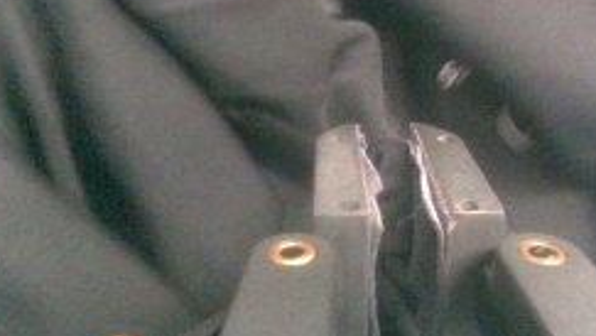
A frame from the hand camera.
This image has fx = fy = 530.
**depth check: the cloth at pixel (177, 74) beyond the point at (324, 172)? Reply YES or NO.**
YES

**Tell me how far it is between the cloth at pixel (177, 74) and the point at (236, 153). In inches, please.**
0.9 inches

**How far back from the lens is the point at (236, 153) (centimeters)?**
11.8 centimeters

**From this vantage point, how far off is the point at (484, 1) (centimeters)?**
9.4 centimeters

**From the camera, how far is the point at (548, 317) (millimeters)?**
60 millimeters

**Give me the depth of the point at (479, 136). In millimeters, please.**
117 millimeters

